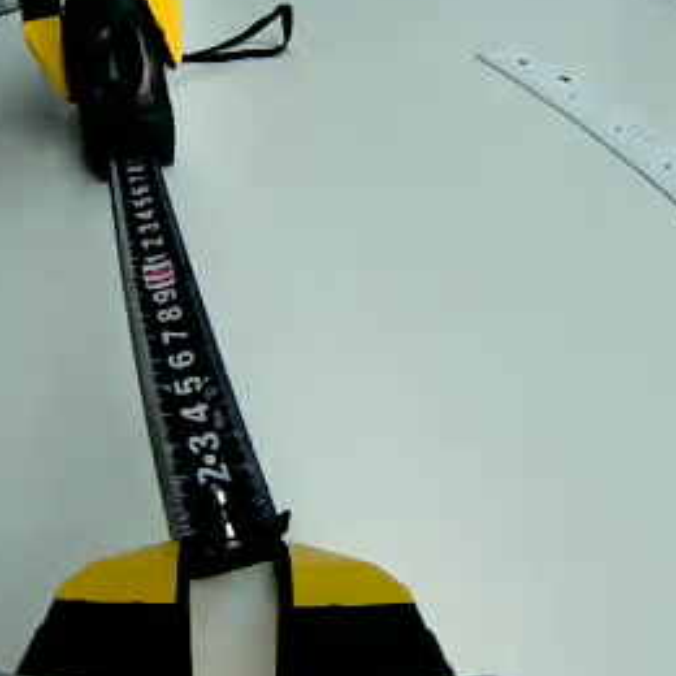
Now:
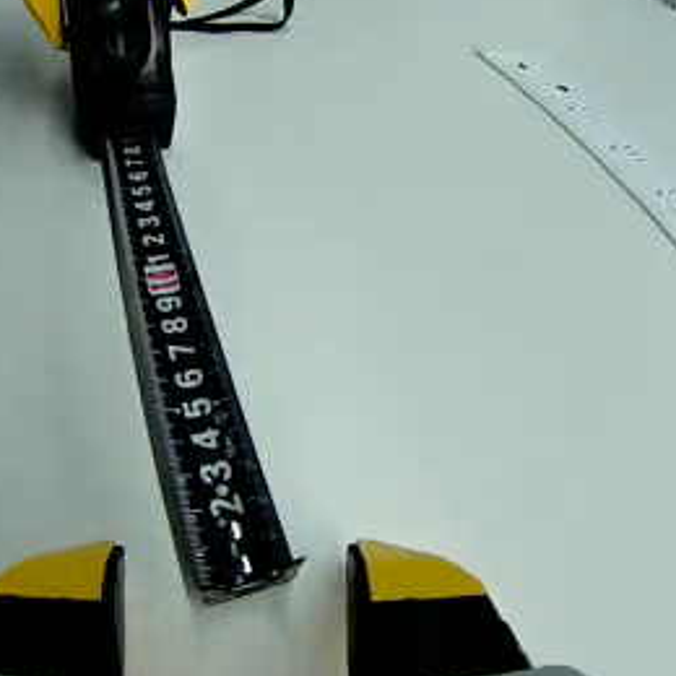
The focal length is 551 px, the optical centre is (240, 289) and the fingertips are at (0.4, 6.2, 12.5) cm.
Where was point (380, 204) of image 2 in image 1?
[377, 198]
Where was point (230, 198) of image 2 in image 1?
[235, 212]
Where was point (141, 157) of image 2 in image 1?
[143, 173]
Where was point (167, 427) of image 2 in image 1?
[158, 402]
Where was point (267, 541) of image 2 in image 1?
[254, 506]
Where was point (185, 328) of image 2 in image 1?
[179, 316]
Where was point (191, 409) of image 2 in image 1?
[181, 386]
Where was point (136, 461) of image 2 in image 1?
[134, 438]
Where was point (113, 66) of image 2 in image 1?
[110, 91]
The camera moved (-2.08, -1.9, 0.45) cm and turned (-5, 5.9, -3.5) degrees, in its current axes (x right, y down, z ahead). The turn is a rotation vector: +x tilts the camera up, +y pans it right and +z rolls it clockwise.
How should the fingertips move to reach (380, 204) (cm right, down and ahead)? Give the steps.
Match in image 1: (377, 198)
Lens distortion: small
Without the rotation = (377, 198) rotated by (5, -5.9, 3.5) degrees = (327, 157)
Disparity in x = 327 - 380 = -53 px
Pixels from centre = 327 - 240 = 87 px
Depth = (focal length · move right - pixels from centre · move ahead) / disparity = (551 · (-2.08) - 87 · 0.45) / (-53) = (-1146.08 - 39.15) / (-53) = -1185.23 / (-53) = 22.4 cm
Right of the camera ≈ 5.9 cm
Down from the camera ≈ -3.6 cm
Offset = (right, down, depth) - fingertips = (5.9, -3.6, 22.4) - (0.4, 6.2, 12.5) = (5.5, -9.8, 9.9) cm
Between the fingers? no
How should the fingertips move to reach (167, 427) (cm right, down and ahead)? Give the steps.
Match in image 1: (158, 402)
Lens distortion: small
Without the rotation = (158, 402) rotated by (5, -5.9, 3.5) degrees = (95, 348)
Disparity in y = 348 - 427 = -79 px
Pixels from centre = 348 - 289 = 59 px
Depth = (focal length · move down - pixels from centre · move ahead) / disparity = (551 · (-1.9) - 59 · 0.45) / (-79) = (-1046.9 - 26.55) / (-79) = -1073.45 / (-79) = 13.6 cm
Right of the camera = (x - centre x) · depth / focal length = (167 - 240) · 13.6 / 551 = -1.8 cm
Down from the camera = (y - centre y) · depth / focal length = (427 - 289) · 13.6 / 551 = 3.4 cm
Offset = (right, down, depth) - fingertips = (-1.8, 3.4, 13.6) - (0.4, 6.2, 12.5) = (-2.2, -2.8, 1.1) cm
Between the fingers? no
